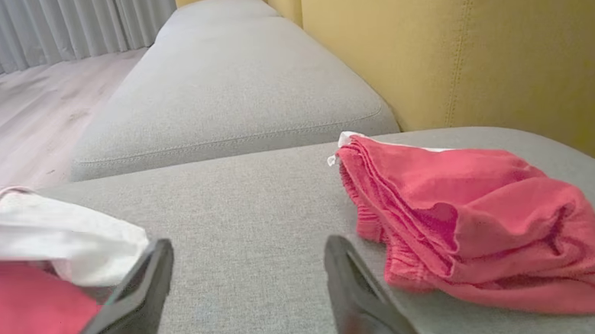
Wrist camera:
lens-to-spot at (216, 22) distance: 1.49 metres.
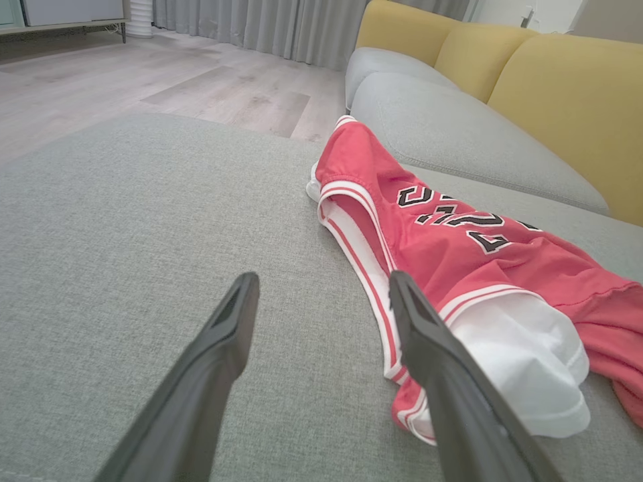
lens-to-spot at (608, 114) distance: 0.84 metres.
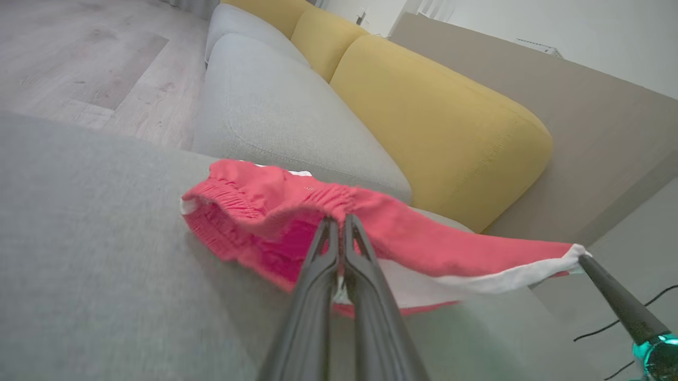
lens-to-spot at (419, 324) distance: 0.27 metres.
